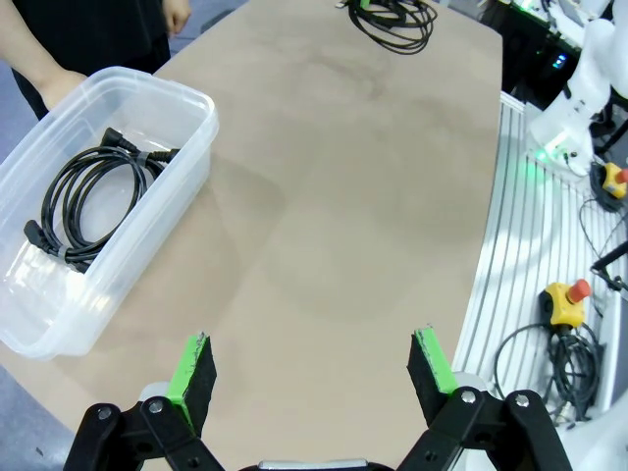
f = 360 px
Camera distance of the surface at (171, 205) in cm?
36.4
Please tell me whether the surface at (593, 206) or the surface at (78, 379) is farther from the camera.
surface at (593, 206)
How far into the scene is the surface at (287, 441), counting from the camera in cm?
32.8
How far is the surface at (171, 205) away from the surface at (78, 379) in cm?
22.8
